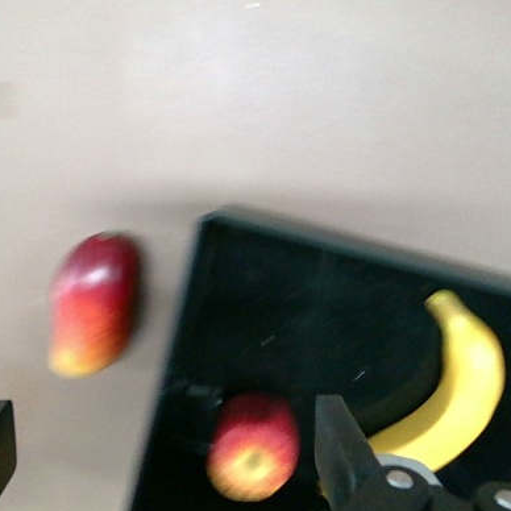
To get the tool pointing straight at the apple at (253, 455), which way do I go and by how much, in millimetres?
Right by 50 mm, down by 137 mm.
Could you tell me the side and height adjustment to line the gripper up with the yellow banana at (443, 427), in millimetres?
Right by 192 mm, down by 114 mm.
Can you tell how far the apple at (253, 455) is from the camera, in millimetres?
Around 385 mm.
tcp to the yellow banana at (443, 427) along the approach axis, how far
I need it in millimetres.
Around 206 mm.
